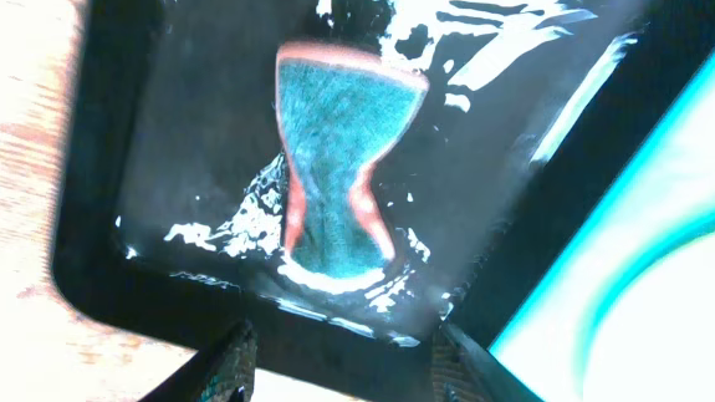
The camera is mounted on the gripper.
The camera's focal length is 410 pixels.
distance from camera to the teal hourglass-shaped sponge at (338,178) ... 15.9 centimeters
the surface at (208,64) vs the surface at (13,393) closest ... The surface at (208,64)
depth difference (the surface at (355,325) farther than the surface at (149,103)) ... 5.3 centimeters
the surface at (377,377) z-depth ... 20.5 centimeters
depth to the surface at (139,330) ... 17.2 centimeters
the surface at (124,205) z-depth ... 18.4 centimeters
